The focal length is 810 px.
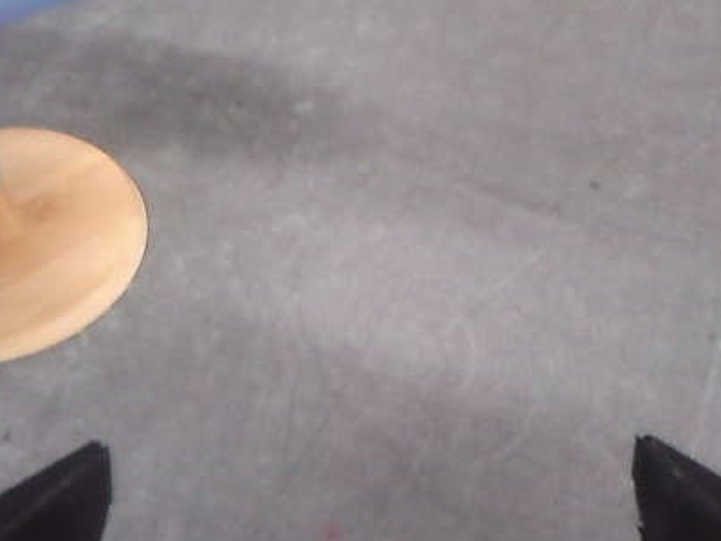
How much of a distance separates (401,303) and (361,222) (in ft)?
0.190

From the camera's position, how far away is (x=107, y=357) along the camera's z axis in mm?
409

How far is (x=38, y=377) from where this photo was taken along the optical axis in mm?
401

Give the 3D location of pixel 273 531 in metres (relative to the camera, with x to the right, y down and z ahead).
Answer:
(-0.039, 0.116, 0.364)

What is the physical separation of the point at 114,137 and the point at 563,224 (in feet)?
0.885

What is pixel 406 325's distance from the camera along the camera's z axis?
426 millimetres

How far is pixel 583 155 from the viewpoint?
49.9 centimetres

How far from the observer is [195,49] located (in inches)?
21.10

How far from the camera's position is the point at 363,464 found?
0.383 m

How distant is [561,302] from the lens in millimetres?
439

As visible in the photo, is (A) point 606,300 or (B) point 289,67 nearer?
(A) point 606,300

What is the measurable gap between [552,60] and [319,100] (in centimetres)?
16.1

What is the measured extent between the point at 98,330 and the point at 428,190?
199 millimetres

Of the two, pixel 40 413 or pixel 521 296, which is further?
pixel 521 296

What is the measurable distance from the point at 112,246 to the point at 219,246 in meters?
0.055

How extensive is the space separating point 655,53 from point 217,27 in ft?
0.975

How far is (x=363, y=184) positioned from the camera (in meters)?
0.479

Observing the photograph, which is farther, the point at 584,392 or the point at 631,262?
the point at 631,262

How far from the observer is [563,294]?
1.450 ft

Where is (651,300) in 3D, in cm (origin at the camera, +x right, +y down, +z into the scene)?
(15.9, 1.6, 44.2)

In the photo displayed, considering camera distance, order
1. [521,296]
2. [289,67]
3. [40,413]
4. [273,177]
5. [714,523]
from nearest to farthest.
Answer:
[714,523] < [40,413] < [521,296] < [273,177] < [289,67]

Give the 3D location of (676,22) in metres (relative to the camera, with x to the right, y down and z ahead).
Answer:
(0.223, -0.175, 0.573)

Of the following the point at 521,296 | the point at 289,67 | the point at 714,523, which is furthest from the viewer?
the point at 289,67
